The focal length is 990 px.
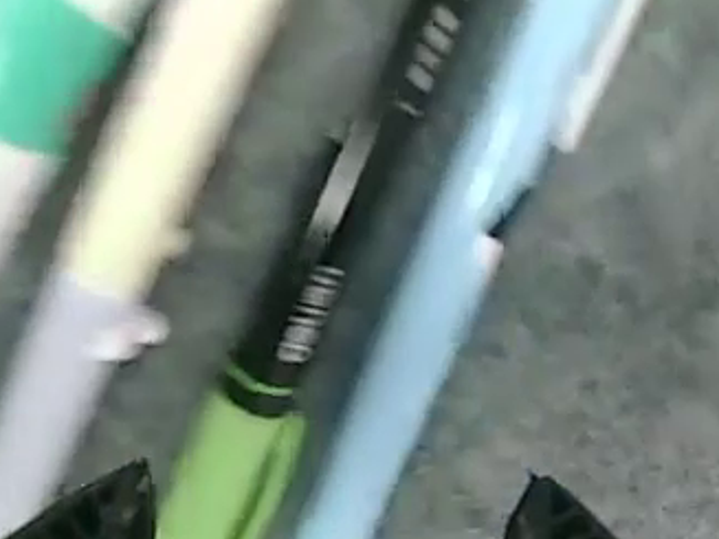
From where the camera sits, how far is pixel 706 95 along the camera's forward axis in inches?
5.85

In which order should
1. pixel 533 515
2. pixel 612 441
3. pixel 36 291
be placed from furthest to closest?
1. pixel 612 441
2. pixel 36 291
3. pixel 533 515

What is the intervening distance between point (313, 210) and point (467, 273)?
24 mm

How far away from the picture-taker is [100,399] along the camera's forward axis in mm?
151

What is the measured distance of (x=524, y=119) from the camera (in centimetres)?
14.1

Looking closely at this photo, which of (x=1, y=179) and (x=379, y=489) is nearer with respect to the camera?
(x=1, y=179)

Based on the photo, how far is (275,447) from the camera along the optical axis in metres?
0.153

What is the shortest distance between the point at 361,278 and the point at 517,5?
0.043 meters

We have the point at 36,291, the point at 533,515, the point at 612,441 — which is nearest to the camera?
the point at 533,515

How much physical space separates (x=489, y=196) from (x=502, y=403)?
0.036 metres

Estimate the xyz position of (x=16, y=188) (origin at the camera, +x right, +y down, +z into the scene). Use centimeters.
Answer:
(-4.4, -1.1, 12.6)

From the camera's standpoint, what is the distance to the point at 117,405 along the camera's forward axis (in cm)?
15.2

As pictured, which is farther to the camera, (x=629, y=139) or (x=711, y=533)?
(x=711, y=533)

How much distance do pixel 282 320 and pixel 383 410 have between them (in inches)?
0.92

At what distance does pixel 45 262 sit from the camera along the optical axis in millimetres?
143

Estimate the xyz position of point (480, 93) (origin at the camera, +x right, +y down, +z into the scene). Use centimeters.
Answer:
(1.7, -2.4, 14.4)

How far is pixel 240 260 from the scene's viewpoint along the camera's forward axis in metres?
0.147

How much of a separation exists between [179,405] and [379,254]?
0.039m

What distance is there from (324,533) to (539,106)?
0.075m

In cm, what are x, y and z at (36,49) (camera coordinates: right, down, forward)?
(-3.9, -2.7, 11.9)

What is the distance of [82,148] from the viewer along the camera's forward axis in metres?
0.138

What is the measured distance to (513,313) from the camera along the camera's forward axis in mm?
156

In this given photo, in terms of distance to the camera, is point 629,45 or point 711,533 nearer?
point 629,45
